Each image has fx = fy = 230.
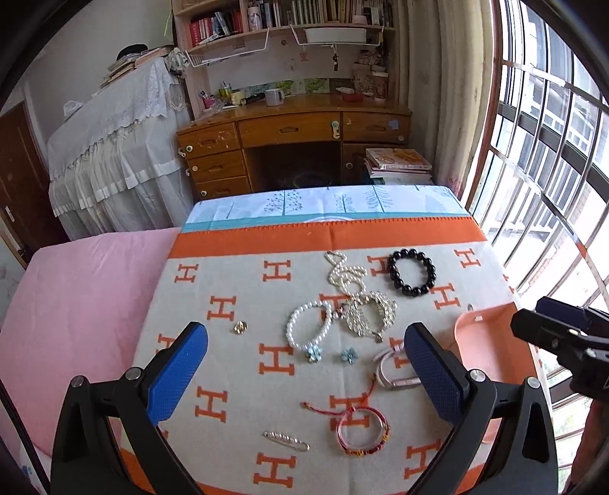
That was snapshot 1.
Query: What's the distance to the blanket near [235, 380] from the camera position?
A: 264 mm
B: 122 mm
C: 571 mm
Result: A
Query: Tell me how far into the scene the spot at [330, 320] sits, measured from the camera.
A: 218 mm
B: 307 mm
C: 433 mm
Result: B
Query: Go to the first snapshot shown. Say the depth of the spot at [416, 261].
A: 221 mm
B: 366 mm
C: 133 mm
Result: B
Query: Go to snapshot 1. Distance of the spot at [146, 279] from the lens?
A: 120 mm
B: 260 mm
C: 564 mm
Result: C
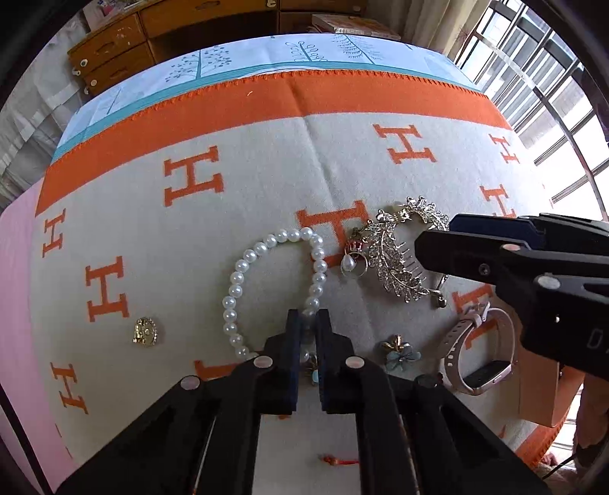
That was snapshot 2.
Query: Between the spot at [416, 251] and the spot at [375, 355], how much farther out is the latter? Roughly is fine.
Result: 23 mm.
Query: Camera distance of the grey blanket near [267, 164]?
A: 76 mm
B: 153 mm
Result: B
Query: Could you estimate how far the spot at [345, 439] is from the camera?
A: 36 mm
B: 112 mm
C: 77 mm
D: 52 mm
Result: B
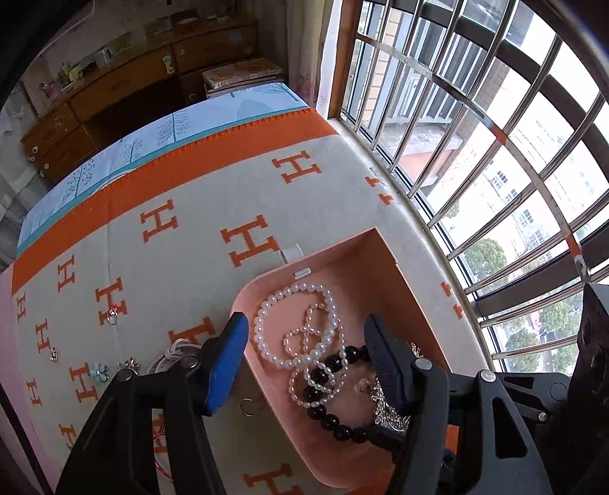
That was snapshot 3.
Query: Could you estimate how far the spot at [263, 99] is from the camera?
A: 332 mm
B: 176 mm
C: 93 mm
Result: A
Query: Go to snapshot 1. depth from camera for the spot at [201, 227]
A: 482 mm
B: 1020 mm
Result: A
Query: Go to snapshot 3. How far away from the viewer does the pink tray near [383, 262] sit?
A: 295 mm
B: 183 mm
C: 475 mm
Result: B
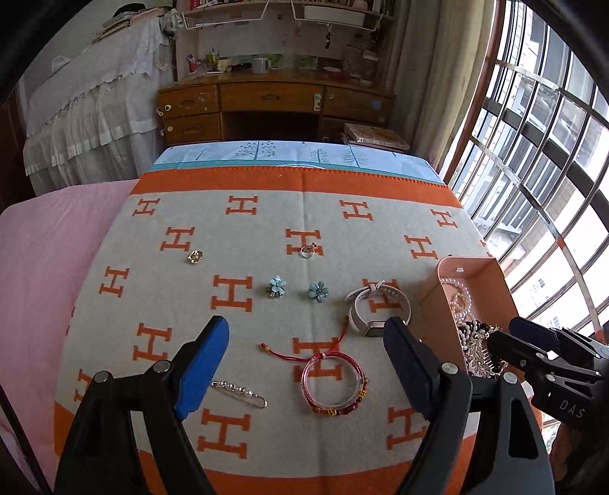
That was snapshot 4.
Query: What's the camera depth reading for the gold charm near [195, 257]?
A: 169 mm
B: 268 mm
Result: B
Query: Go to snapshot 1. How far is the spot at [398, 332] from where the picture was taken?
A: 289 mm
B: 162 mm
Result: A
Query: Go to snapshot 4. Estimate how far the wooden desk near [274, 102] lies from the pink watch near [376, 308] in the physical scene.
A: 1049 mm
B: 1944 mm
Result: A
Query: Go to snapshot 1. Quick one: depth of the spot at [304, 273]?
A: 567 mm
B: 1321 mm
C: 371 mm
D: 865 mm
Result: C
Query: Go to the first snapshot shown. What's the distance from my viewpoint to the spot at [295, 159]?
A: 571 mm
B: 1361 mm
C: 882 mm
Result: B
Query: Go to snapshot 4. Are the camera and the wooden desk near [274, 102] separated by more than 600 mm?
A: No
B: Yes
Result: B
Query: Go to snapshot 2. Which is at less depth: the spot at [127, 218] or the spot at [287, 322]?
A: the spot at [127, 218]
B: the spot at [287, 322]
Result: B
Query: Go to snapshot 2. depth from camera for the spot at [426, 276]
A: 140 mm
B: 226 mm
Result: A
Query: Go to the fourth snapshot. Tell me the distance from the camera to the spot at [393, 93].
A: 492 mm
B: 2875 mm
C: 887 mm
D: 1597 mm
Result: C
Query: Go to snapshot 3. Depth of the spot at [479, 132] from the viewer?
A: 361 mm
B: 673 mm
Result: A
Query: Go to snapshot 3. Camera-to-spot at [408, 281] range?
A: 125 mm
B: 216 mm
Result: B
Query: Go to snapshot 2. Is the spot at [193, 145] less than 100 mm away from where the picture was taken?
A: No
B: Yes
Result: A
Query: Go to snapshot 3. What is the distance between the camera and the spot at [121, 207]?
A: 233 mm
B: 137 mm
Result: A
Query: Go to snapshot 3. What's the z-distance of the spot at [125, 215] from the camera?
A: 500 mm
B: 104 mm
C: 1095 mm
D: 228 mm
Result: D
